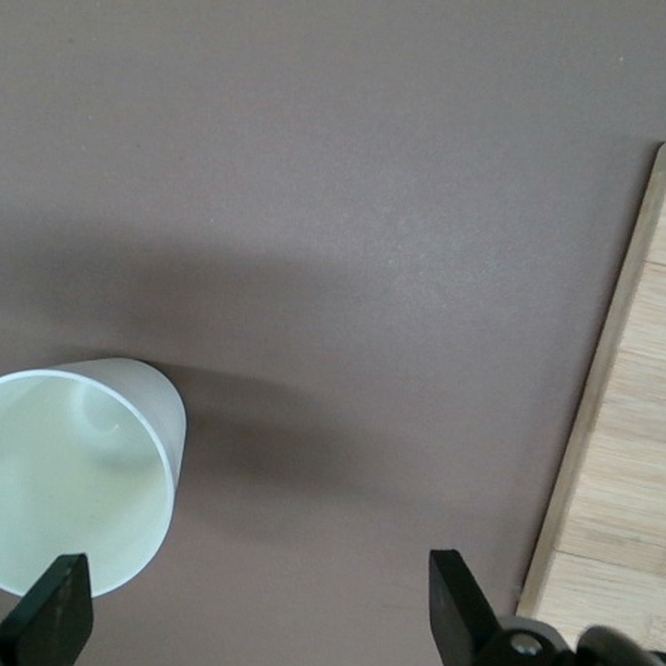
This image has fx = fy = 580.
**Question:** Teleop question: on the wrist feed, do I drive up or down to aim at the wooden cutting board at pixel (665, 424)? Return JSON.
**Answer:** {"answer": "up"}

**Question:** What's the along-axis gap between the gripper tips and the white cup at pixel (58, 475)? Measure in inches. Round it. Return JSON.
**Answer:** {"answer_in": 3}

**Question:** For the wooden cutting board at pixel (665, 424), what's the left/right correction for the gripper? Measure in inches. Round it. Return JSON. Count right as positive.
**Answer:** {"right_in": 7}

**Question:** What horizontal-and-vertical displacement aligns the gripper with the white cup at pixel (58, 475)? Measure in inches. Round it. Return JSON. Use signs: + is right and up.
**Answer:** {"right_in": -3, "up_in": 0}

